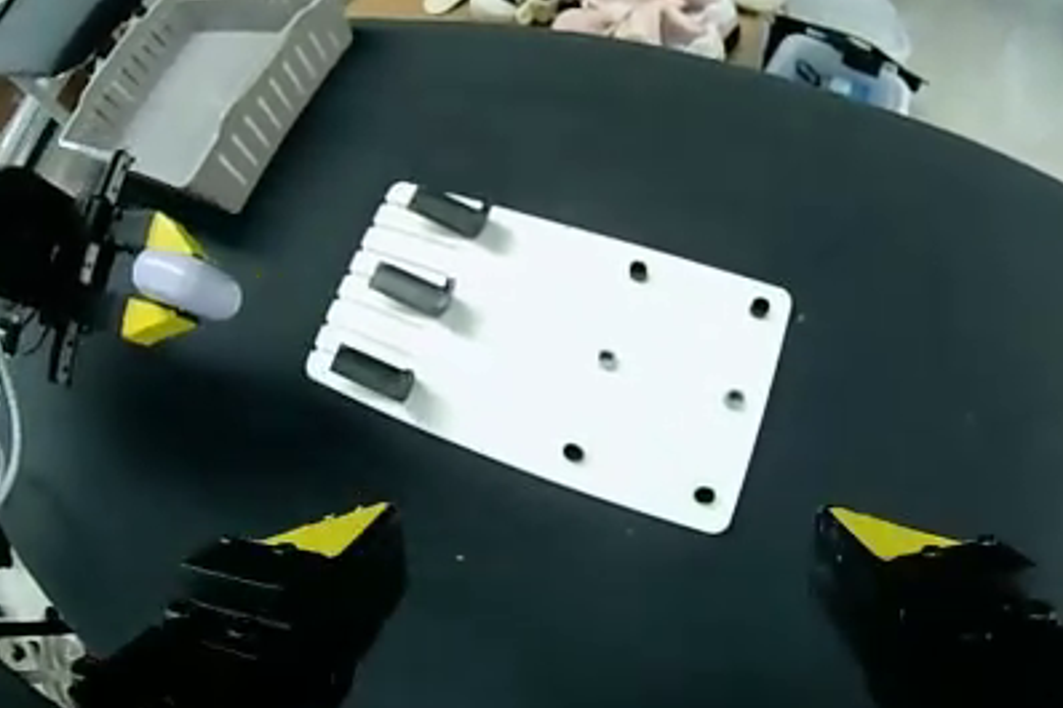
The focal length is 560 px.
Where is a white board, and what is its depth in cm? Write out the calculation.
Position in the image: (602, 364)
Edge pixels: (512, 466), (582, 231)
Span in the image = √((582 − 512)² + (466 − 231)²) = 245 px
Physical span ≈ 15.9 cm
Distance from the camera = focal length × physical span / span in the image = 560 × 15.9 / 245 = 36.3 cm
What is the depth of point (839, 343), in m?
0.35
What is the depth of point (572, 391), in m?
0.34
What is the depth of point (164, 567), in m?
0.31
